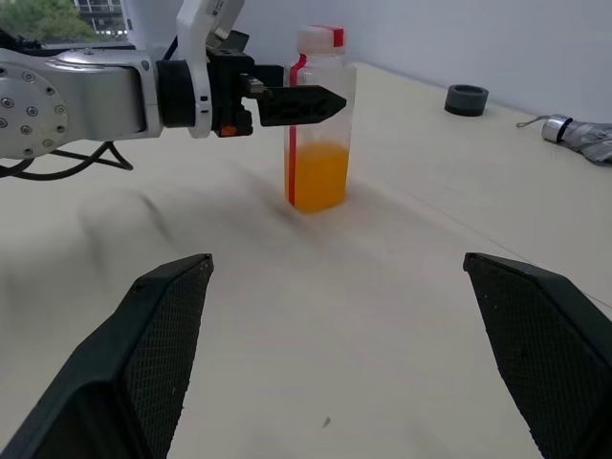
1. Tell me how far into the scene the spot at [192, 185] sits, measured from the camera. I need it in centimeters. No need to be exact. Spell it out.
Forty-one centimetres
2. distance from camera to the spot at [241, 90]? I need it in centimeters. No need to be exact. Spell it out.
Twenty-nine centimetres
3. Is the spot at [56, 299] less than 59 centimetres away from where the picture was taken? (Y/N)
Y
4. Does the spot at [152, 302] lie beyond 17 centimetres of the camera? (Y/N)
N
